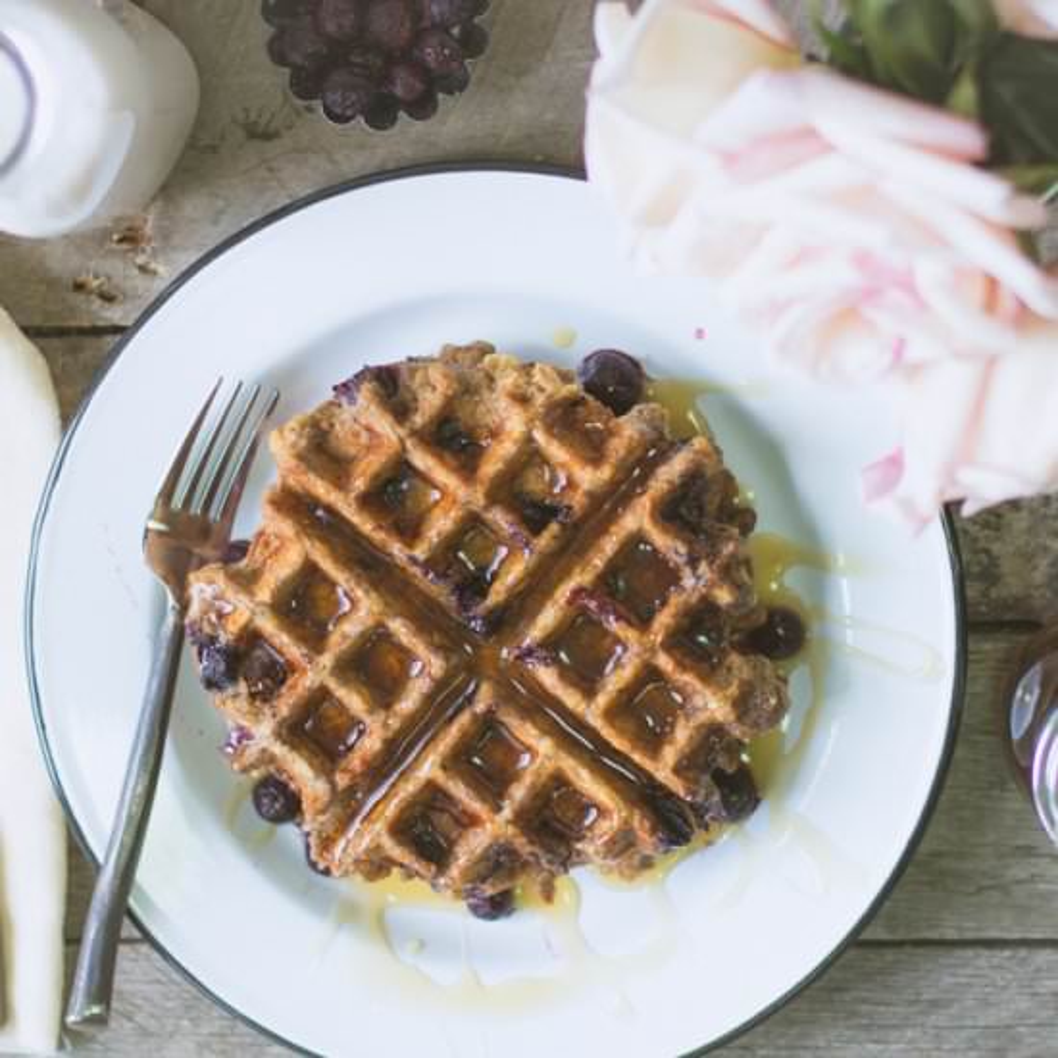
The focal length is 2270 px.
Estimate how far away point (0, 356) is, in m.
0.67
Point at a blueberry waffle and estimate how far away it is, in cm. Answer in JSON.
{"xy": [491, 628], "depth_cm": 61.4}
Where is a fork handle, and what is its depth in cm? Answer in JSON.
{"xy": [124, 837], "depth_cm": 64.2}
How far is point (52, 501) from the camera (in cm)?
65.5
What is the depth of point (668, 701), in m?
0.62
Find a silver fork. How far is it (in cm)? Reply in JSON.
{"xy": [170, 558], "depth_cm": 64.3}
